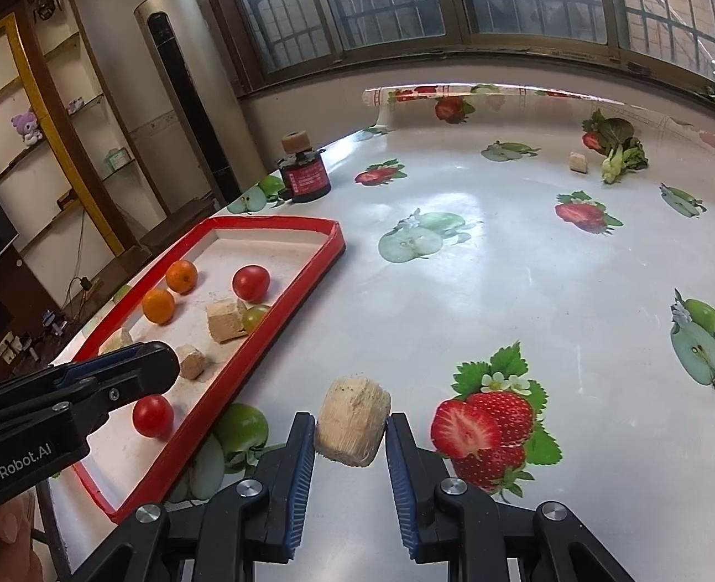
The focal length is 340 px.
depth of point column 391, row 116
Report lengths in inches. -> 23.7 inches
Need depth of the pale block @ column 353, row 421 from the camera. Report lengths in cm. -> 11.1 centimeters
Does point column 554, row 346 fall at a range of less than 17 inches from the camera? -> yes
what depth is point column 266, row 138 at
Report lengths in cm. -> 200.0 centimeters
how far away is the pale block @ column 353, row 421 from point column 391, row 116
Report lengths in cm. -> 62.8 centimeters
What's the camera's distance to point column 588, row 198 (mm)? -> 308 millimeters
